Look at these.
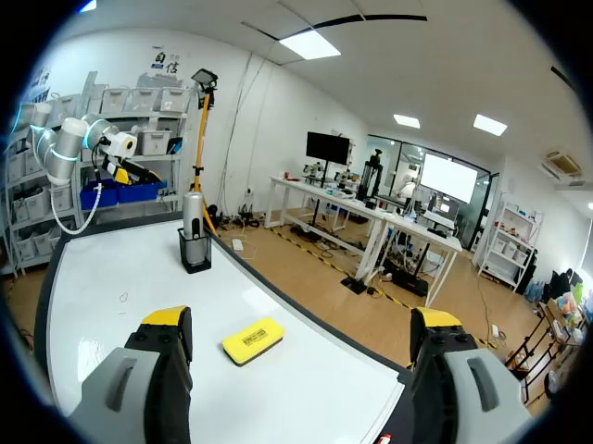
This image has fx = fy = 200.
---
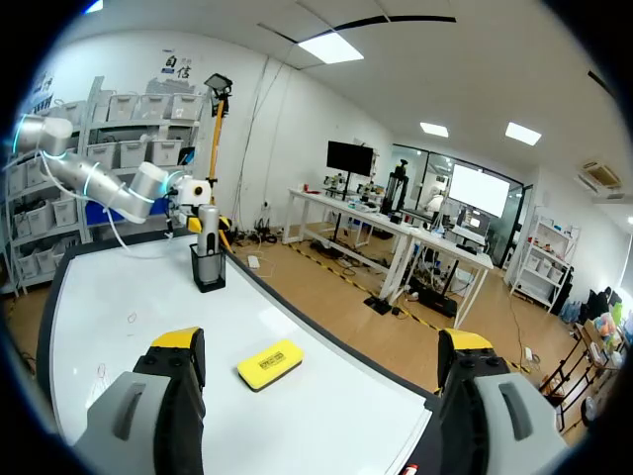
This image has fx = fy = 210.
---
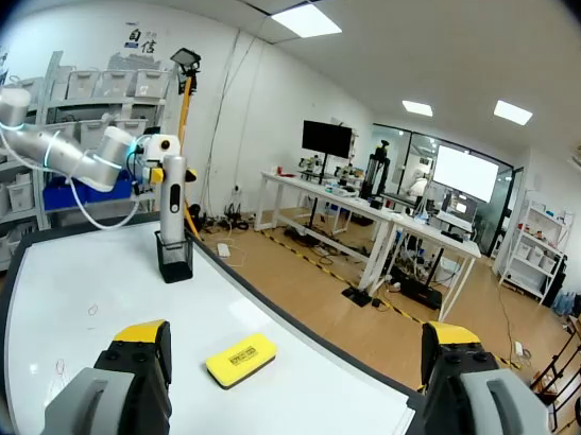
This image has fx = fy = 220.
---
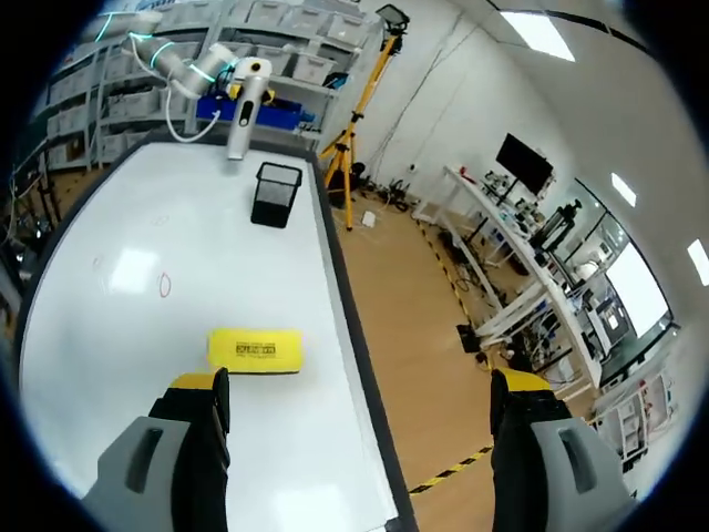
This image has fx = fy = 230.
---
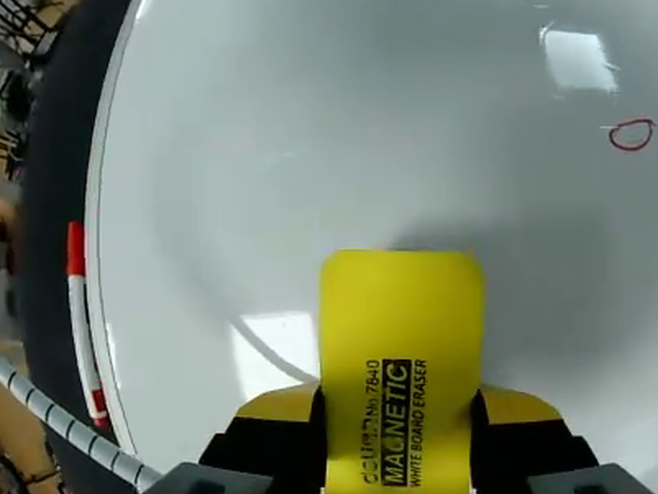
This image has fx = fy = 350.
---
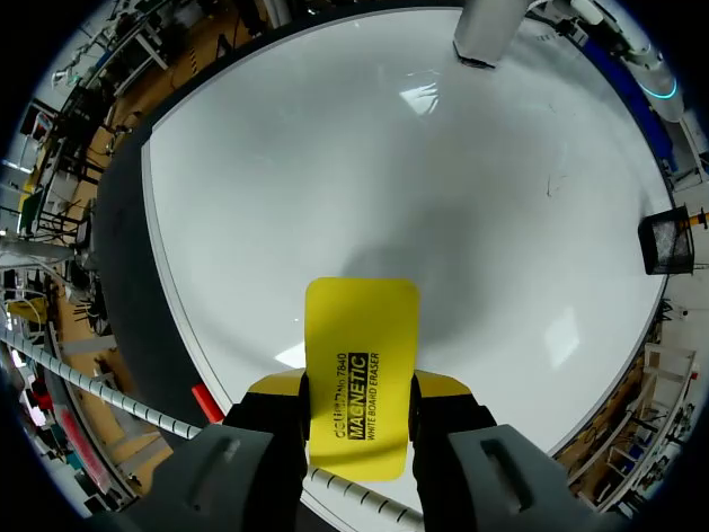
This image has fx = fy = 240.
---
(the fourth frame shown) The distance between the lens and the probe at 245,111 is 1 foot.
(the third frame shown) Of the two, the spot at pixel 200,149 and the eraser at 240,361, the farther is the spot at pixel 200,149.
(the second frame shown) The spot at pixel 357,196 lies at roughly 9 feet from the camera.
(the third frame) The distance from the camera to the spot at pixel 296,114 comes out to 11 feet.
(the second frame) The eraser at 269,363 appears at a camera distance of 1 foot.
